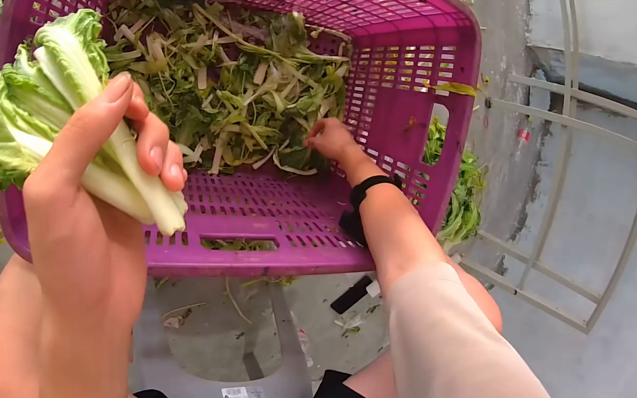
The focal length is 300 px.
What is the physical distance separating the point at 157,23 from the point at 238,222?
0.44 meters

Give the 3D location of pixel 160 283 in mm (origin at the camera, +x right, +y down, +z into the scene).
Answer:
(-409, 228, 690)

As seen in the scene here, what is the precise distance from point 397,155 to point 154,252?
0.44 metres

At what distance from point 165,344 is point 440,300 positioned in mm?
504

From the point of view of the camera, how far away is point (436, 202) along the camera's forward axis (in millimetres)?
463

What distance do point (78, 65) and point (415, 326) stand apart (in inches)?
12.73

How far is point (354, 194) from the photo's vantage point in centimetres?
45.3

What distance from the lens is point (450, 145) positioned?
0.44 m

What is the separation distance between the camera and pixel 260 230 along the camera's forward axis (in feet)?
1.43

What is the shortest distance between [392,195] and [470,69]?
9.37 inches

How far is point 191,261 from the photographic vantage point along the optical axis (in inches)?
12.44

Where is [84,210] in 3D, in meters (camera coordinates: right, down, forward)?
(-0.096, 0.006, 0.096)

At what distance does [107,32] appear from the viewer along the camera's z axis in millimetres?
409

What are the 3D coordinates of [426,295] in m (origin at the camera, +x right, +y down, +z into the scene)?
(0.108, 0.093, 0.271)

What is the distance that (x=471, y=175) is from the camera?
95.0cm

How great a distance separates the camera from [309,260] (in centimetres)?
38.9

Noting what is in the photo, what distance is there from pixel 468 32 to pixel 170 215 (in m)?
0.47

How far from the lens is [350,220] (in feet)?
1.62
